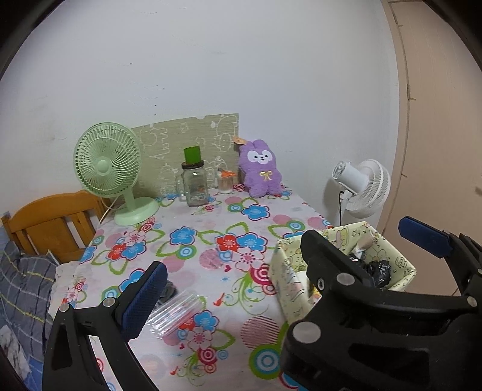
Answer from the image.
> If you faced the camera, which of your ears, left or right, would be farther from the green fan at (107, 151)?
left
> With a horizontal ruler's zero at the left edge of the photo, which has the larger reading, the green fan at (107, 151) or the purple plush at (256, 158)?
the purple plush
> Subtracting the camera distance of the green fan at (107, 151) from that of the purple plush at (256, 158), is the result positive or negative?
positive
